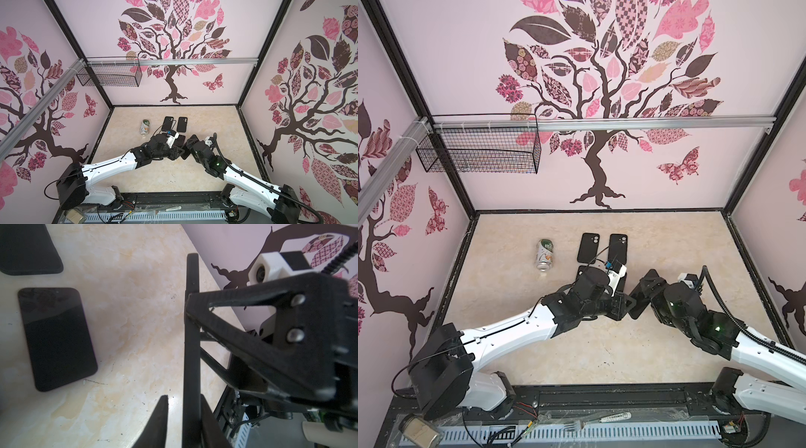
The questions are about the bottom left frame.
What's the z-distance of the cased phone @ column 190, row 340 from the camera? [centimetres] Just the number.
8.2
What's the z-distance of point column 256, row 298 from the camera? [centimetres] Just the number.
7.8
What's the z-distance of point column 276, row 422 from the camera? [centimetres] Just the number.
45.1
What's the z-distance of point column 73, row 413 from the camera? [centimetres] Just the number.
17.9
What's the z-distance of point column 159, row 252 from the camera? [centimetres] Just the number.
39.2
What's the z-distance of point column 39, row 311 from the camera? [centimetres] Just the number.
18.7
